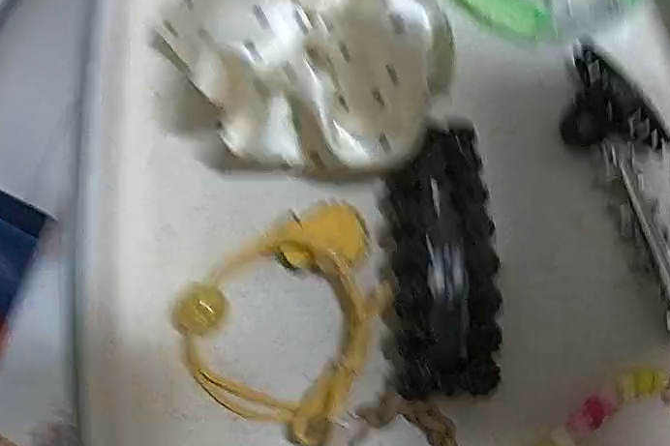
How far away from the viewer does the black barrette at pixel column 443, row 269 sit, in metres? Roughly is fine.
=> About 0.16 m.
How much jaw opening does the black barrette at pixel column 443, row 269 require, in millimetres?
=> About 30 mm.
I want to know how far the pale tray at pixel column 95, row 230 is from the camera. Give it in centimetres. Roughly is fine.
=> About 15 cm.
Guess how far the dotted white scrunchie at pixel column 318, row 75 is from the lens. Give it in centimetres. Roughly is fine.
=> About 14 cm.
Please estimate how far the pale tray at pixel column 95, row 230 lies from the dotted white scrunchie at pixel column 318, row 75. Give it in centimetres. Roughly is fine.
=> About 7 cm.
